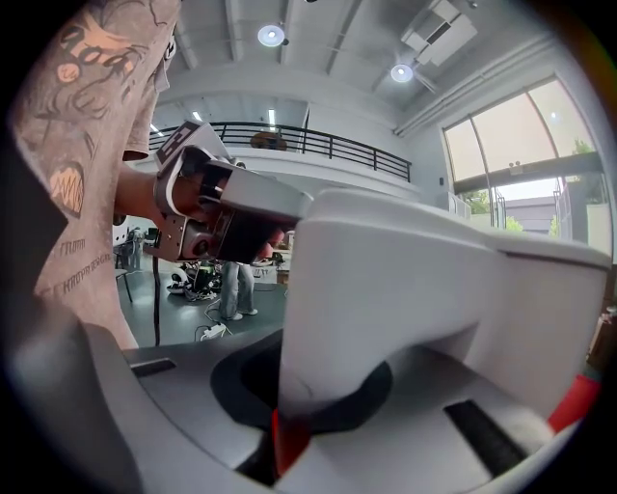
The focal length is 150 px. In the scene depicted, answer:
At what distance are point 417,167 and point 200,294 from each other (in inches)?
189.34

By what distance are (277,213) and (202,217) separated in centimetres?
7.4

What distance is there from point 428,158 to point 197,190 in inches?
162.35

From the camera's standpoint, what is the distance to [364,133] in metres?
2.765

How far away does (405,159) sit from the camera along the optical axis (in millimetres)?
2895

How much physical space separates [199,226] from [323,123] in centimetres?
374.2

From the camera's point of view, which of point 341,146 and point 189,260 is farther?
point 341,146

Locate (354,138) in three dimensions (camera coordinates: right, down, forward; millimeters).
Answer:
(1011, -2380, 2725)

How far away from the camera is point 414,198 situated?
280.3 centimetres

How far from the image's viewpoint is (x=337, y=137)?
8.588ft

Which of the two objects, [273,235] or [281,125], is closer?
[273,235]

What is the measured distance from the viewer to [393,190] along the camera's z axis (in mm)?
2730

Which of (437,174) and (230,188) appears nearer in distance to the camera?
(230,188)

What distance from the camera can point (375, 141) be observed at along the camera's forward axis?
9.180ft

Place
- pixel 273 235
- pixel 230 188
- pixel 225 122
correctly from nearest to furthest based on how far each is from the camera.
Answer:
pixel 230 188 → pixel 273 235 → pixel 225 122

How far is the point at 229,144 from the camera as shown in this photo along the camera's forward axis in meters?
2.333

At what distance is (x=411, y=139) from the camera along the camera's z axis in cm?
277.1

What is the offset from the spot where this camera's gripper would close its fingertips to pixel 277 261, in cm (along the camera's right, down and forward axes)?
(-61.4, 26.8, 270.7)

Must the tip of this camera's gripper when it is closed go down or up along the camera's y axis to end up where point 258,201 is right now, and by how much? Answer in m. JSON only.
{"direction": "up", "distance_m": 0.082}

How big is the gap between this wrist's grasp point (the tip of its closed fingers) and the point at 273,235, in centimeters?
6.7

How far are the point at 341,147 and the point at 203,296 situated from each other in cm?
355.0

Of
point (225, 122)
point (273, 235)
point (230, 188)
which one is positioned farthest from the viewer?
point (225, 122)

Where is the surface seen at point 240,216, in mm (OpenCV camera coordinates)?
(-55, -24, 110)

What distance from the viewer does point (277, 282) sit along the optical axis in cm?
268.4

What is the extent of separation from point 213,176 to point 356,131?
3.856 meters

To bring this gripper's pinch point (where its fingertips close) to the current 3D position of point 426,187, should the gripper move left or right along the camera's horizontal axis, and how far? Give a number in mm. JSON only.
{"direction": "right", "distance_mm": 2620}

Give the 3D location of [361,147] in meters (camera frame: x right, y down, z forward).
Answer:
(1.143, -2.153, 2.725)
